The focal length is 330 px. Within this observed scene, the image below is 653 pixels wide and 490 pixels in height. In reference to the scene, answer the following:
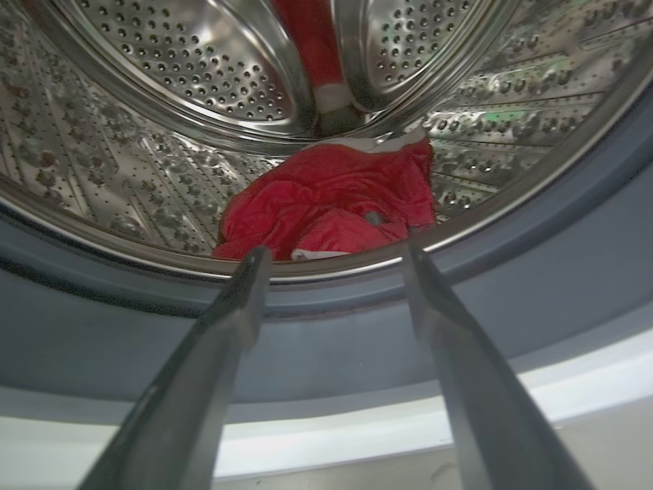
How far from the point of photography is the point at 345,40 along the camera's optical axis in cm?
40.3

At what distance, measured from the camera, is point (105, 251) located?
0.178 meters

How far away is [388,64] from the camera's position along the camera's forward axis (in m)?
0.422

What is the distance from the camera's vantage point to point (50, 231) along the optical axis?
0.159 meters

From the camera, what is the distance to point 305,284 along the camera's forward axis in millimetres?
215

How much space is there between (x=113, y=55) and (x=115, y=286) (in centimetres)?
32.4

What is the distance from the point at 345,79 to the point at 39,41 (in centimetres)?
32.4

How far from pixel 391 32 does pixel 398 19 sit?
0.053 feet

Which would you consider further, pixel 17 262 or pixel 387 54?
pixel 387 54

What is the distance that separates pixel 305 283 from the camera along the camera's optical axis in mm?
215

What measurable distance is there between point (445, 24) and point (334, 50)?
0.458ft

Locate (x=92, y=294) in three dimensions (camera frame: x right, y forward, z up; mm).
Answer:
(-114, 166, -24)

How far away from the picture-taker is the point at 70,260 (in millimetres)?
163

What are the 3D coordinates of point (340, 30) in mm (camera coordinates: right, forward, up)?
(16, 393, 259)

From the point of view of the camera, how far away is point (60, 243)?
16.2 cm
